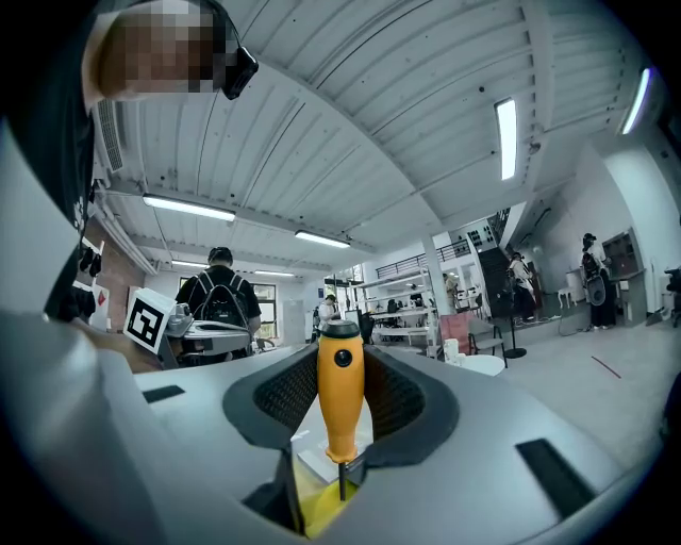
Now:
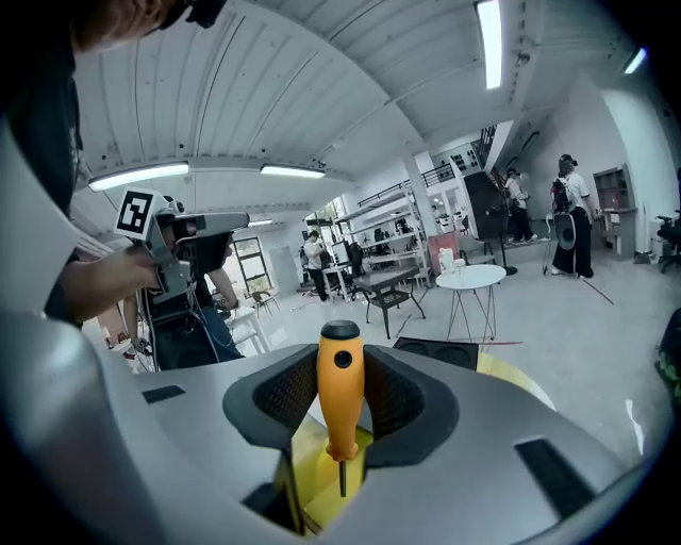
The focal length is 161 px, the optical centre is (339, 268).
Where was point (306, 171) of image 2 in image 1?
[334, 242]
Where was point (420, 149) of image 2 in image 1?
[438, 231]
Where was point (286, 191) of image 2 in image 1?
[313, 252]
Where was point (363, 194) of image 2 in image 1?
[382, 263]
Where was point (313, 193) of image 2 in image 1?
[336, 258]
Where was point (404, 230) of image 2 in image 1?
[418, 304]
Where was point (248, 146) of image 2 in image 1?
[289, 211]
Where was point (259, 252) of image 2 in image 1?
[273, 300]
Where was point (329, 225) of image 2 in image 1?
[345, 286]
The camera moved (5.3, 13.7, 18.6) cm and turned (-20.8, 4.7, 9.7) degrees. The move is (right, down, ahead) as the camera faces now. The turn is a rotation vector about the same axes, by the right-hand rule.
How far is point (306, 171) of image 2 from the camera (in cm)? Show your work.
Match in image 1: (334, 242)
Lens distortion: too large to triangulate
Depth ≈ 253.8 cm
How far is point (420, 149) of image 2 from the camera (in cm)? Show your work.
Match in image 1: (438, 231)
Lens distortion: too large to triangulate
Depth ≈ 277.1 cm
